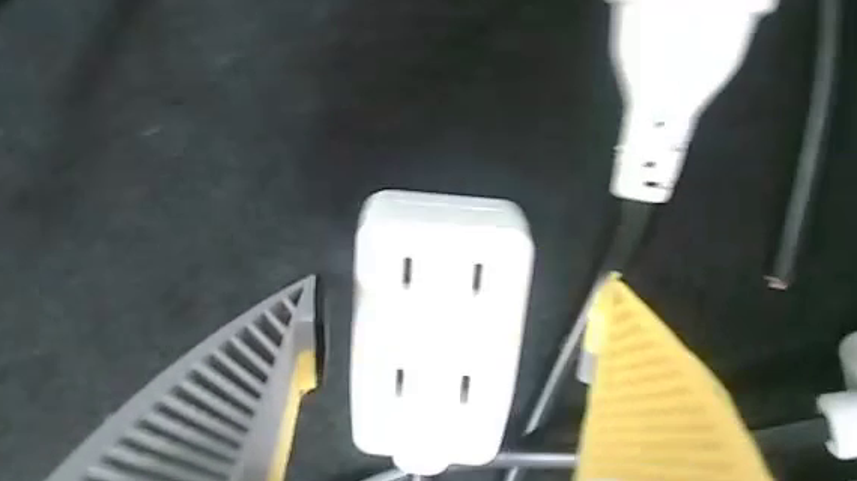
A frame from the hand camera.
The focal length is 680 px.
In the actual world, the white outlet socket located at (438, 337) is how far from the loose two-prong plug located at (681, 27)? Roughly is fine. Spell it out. seven centimetres
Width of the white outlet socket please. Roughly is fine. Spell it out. three centimetres
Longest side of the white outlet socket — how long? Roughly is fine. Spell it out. five centimetres
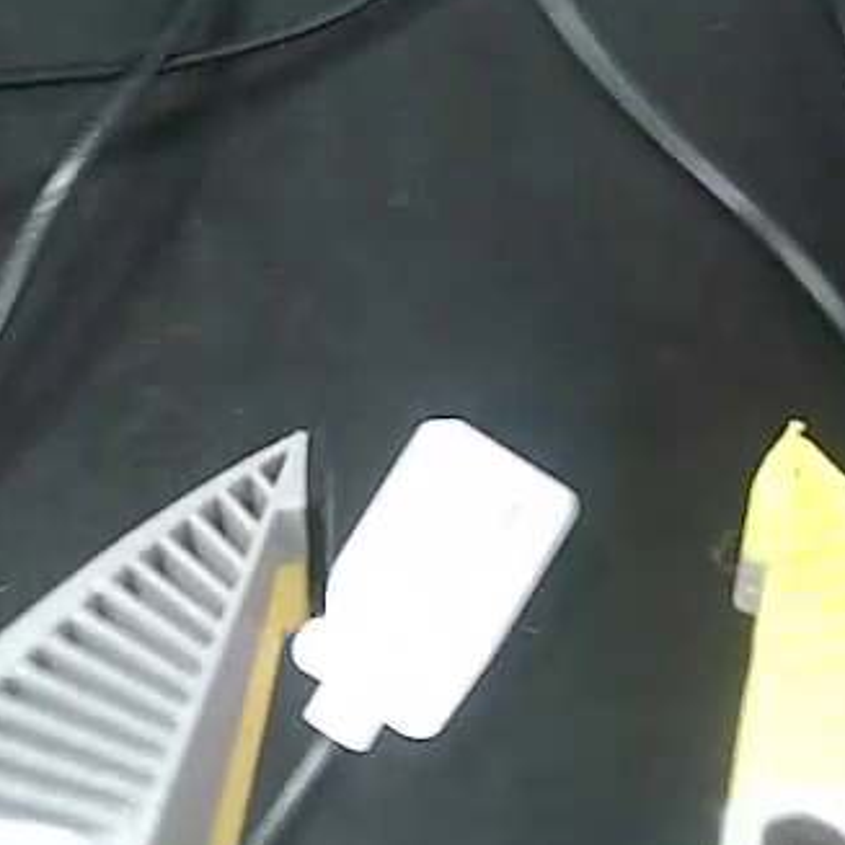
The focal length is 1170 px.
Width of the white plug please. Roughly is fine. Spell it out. three centimetres
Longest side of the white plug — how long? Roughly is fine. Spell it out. six centimetres
